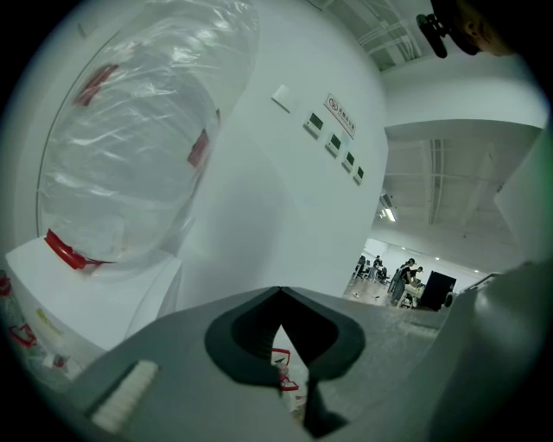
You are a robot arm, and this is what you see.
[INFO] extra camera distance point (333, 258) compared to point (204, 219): 306 millimetres
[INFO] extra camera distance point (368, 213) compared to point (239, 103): 449 millimetres
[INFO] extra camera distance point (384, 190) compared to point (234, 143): 2749 millimetres
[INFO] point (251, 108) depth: 309 millimetres
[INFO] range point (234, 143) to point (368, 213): 828 millimetres
